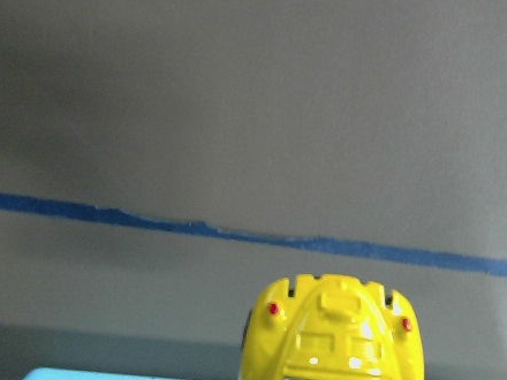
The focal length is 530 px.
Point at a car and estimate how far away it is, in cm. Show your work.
Pixel: (331, 377)
Edges: (239, 374), (423, 374)
Size in the image = 423 - 239 = 184 px
Actual size ≈ 4.7 cm
Depth = focal length × actual size / size in the image = 530 × 4.7 / 184 = 13.5 cm
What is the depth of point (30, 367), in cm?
32.3
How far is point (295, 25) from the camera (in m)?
0.251
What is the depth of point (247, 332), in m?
0.148
